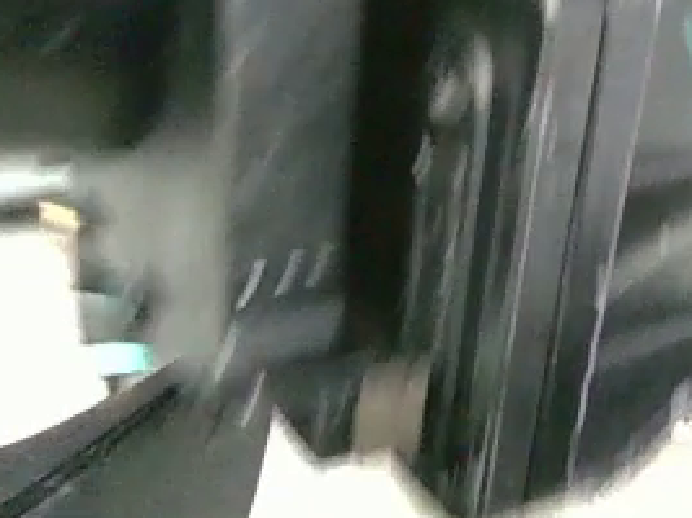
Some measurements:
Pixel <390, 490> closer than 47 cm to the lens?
Yes.

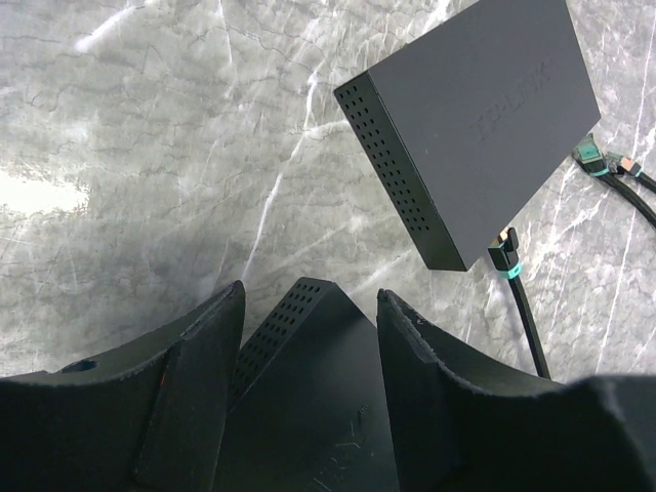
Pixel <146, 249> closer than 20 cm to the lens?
Yes.

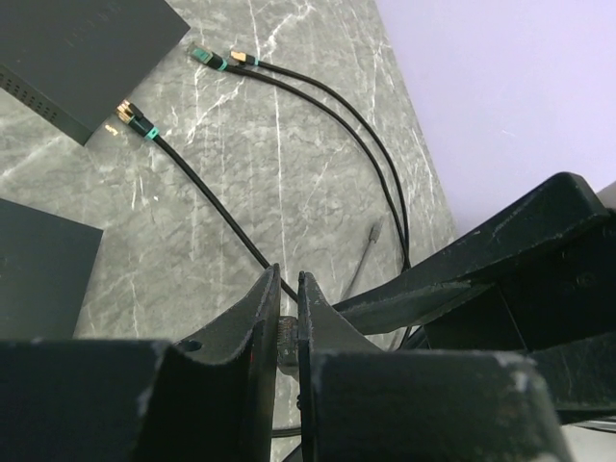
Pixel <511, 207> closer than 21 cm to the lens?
Yes.

